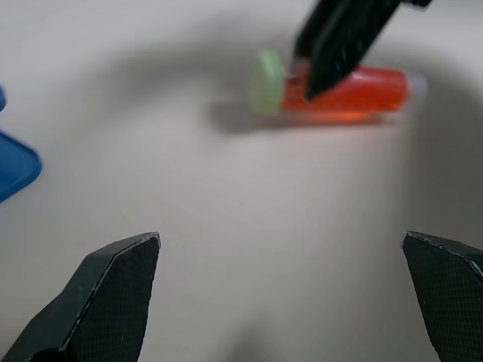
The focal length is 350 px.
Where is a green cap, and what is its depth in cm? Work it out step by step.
Position in the image: (269, 75)
Edge pixels: (266, 114), (269, 50)
Size in the image = sqrt((269 - 266)**2 + (114 - 50)**2) = 64 px
True size ~ 3.9 cm
Distance = focal length * true size / size in the image = 350 * 3.9 / 64 = 21.3 cm
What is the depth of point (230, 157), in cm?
19.2
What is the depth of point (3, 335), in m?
0.121
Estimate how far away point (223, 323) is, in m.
0.129
